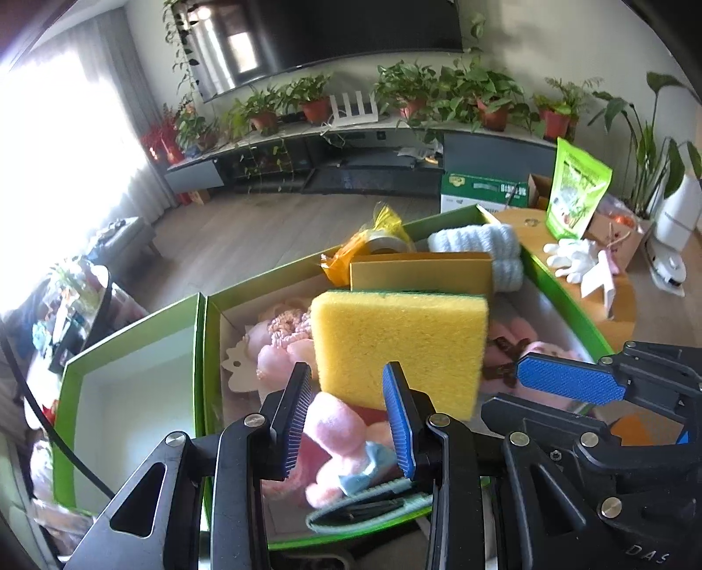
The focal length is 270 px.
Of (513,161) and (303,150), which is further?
(303,150)

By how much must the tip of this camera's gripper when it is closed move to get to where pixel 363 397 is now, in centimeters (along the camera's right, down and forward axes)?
(0.8, 2.2, 2.1)

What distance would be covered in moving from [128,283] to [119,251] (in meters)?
0.298

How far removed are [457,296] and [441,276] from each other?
1.46 inches

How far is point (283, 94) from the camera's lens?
3.412ft

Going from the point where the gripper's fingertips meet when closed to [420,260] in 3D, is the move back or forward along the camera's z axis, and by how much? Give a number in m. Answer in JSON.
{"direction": "forward", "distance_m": 0.037}

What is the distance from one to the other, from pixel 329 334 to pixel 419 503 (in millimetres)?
104

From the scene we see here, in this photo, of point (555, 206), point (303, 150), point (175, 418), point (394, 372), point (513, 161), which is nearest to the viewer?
point (394, 372)

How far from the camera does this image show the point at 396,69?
807mm

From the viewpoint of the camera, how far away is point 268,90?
3.510 ft

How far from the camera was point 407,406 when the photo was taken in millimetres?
85

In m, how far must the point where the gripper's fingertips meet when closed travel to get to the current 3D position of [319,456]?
0.072

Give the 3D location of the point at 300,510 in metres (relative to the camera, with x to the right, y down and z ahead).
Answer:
(-0.030, 0.130, 0.128)

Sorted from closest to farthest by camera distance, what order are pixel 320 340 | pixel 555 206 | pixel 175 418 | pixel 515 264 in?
pixel 320 340 < pixel 515 264 < pixel 175 418 < pixel 555 206

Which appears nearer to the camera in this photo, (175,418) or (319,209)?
(175,418)

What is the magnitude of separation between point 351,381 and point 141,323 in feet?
0.753

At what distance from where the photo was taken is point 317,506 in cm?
11.2

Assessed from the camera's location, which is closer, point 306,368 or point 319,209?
point 306,368

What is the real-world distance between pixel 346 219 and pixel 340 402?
1219mm

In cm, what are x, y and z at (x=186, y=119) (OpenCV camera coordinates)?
(-109.7, -121.5, 127.2)

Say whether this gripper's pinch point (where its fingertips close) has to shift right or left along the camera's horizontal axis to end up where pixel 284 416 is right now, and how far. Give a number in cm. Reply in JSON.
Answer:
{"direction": "left", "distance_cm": 2.0}

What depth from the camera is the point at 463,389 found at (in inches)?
4.97

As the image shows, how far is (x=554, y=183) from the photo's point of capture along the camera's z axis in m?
0.417

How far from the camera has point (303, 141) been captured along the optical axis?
121.4 cm

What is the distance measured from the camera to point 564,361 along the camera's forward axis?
94 mm

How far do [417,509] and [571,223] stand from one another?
55.1cm

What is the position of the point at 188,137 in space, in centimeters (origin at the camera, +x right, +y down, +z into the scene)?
(-108.3, -109.1, 134.3)
